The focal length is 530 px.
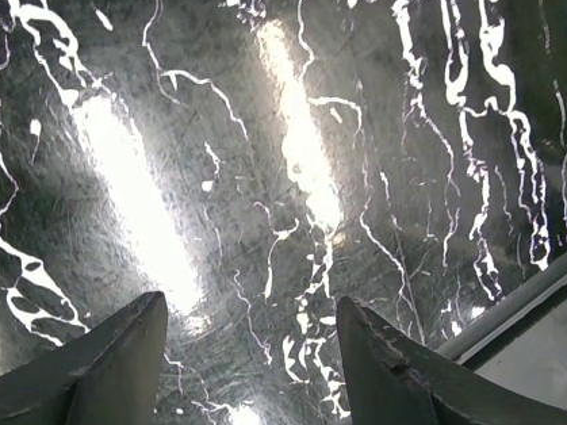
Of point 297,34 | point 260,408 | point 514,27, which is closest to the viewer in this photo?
point 297,34

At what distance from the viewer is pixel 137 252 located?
0.273 meters

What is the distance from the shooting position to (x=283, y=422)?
0.342m

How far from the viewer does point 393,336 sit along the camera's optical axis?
10.9cm

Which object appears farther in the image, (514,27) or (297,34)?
(514,27)

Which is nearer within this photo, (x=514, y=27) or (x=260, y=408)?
(x=260, y=408)

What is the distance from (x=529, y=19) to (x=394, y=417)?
379mm

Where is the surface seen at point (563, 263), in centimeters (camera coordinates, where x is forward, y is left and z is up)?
(47.2, -24.6, -4.5)

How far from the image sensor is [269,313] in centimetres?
32.1

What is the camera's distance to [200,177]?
0.283m

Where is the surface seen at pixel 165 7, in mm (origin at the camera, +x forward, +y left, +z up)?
(259, 58, 100)

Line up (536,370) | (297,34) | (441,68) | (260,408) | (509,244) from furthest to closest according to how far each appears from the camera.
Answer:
(536,370), (509,244), (441,68), (260,408), (297,34)

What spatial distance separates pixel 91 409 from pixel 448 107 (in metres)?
0.334

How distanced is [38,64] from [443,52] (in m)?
0.248

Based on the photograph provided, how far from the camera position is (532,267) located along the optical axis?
1.463 feet

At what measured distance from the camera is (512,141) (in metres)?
0.404

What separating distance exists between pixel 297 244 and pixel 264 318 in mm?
50

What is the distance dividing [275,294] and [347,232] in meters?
0.062

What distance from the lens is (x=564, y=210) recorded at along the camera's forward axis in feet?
1.489

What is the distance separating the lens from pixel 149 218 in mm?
273

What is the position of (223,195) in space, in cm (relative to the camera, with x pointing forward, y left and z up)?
(29.2, 3.3, 0.9)

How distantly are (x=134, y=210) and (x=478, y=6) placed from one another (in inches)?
10.40

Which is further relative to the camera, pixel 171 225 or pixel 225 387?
pixel 225 387
